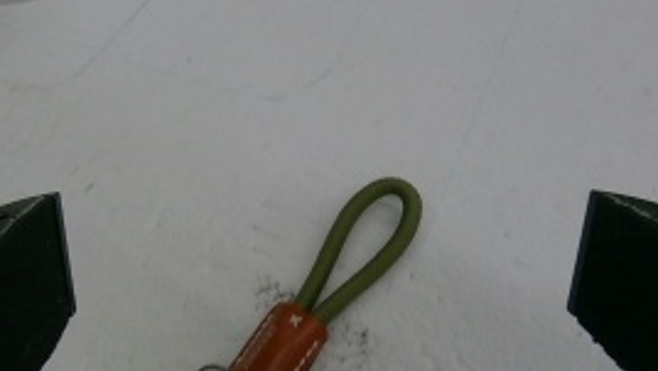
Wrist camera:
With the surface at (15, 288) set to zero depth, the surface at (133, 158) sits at 18 centimetres.
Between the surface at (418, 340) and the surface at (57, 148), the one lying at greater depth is the surface at (57, 148).
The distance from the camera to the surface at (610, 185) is 22 centimetres.
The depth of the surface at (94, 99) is 27 centimetres.
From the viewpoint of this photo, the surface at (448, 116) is 24 centimetres away.
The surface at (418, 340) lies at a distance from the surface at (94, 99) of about 20 centimetres.
